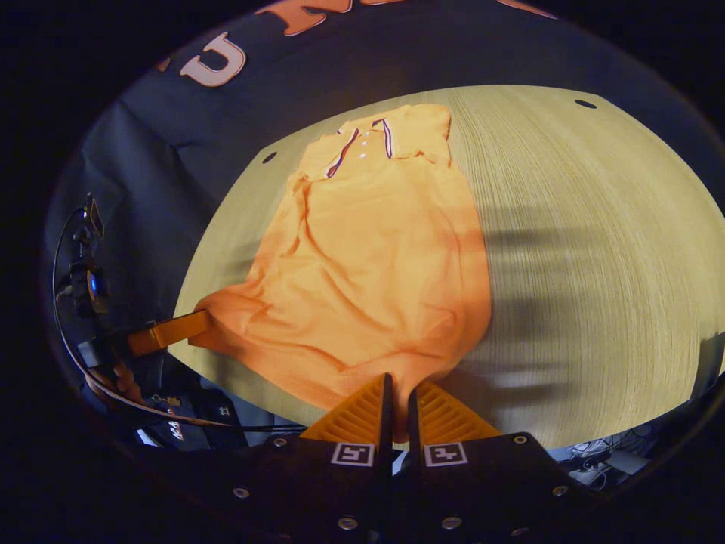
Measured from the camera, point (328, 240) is 23.3 cm away.
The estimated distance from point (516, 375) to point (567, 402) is 4.4 cm.
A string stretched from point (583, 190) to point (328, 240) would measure 25.7 cm.
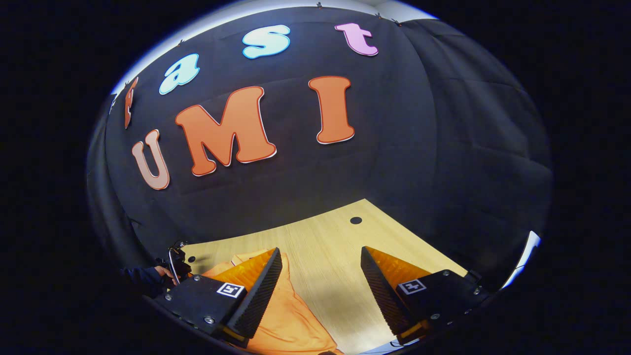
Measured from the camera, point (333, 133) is 58.0 cm away.
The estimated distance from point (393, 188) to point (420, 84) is 54.7 cm.
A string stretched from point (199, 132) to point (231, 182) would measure 25.6 cm.
